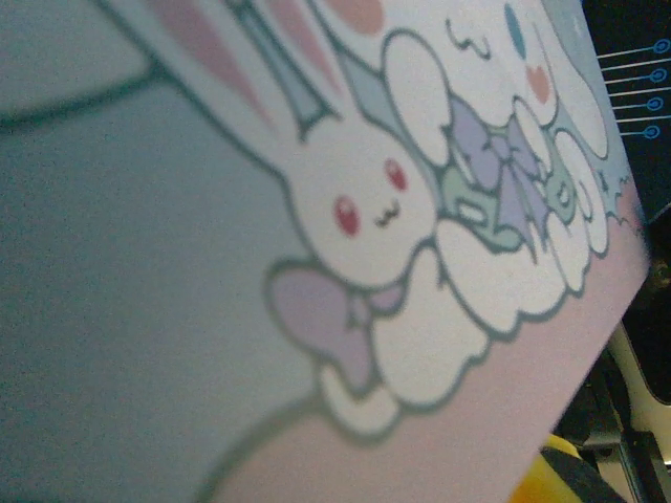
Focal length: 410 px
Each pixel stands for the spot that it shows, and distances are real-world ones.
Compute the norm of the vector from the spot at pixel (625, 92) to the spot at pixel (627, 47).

approx. 61mm

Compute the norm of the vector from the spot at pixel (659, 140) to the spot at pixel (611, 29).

approx. 174mm

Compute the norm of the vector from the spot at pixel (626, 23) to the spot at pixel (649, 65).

approx. 70mm

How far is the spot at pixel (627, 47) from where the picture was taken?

approx. 566mm

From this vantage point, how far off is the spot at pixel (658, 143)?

approx. 551mm

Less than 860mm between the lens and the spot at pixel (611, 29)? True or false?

true

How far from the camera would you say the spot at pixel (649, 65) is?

approx. 551mm

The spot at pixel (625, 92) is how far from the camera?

approx. 571mm

